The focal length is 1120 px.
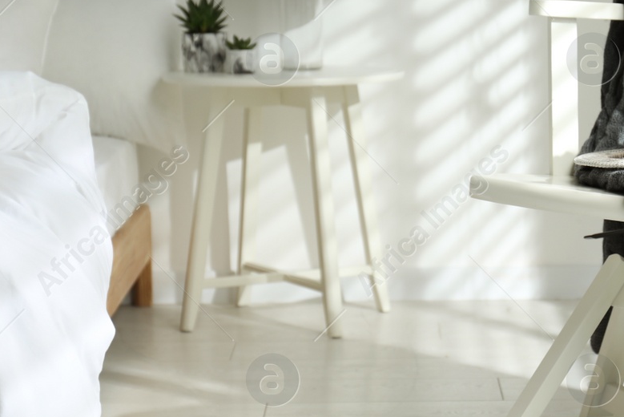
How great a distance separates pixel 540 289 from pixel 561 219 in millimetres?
217

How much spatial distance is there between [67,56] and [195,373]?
925mm

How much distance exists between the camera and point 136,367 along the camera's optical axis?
2741mm

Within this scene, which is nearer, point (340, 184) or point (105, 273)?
point (105, 273)

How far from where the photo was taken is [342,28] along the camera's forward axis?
320 cm

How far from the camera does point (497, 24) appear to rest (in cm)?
317

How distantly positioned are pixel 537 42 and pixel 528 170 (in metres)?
0.37

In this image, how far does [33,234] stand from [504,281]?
1700 mm

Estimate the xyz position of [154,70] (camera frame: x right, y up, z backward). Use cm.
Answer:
(-41, 37, -305)

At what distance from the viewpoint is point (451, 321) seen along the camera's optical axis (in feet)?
10.0

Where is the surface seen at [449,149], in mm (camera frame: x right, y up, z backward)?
(399, 171, -3234)

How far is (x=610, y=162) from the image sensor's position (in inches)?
71.9

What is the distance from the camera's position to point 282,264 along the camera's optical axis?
130 inches

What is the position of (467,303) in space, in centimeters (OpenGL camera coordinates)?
(45, -28, -324)

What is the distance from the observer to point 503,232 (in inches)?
128

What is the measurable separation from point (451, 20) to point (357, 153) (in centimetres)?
49

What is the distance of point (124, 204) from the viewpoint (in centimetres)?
292

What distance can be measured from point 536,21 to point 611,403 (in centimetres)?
141

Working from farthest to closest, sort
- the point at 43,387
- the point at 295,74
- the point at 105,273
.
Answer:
1. the point at 295,74
2. the point at 105,273
3. the point at 43,387

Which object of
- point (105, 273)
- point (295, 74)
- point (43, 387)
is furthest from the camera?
point (295, 74)

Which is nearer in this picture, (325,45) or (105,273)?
(105,273)

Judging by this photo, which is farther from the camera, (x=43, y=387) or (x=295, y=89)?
(x=295, y=89)

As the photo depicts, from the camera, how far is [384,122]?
3229 mm
